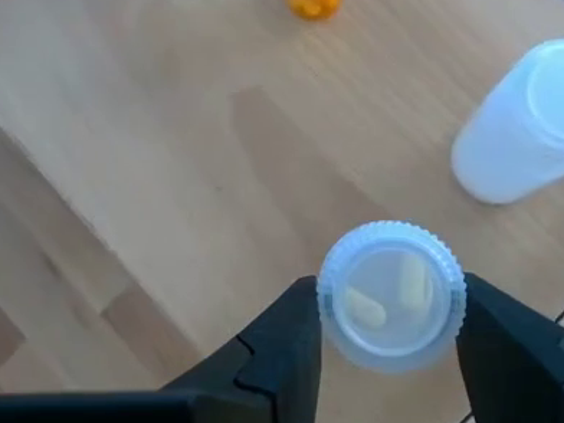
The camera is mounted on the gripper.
Please report the distance between the lens and the white bottle at (546, 118).
=> Roughly 108 millimeters
Let me know the depth of pixel (364, 210).
=> Roughly 169 millimeters
please estimate depth for pixel (36, 163)
=> Roughly 184 millimeters
What distance separates pixel (487, 56) from the camera?
=> Roughly 174 millimeters
Say the depth of pixel (15, 51).
=> Roughly 194 millimeters
So how far away from us is pixel (245, 124) in this picture?
=> Roughly 180 millimeters
Along the viewing direction, how far away is pixel (35, 108)?
=> Roughly 188 millimeters
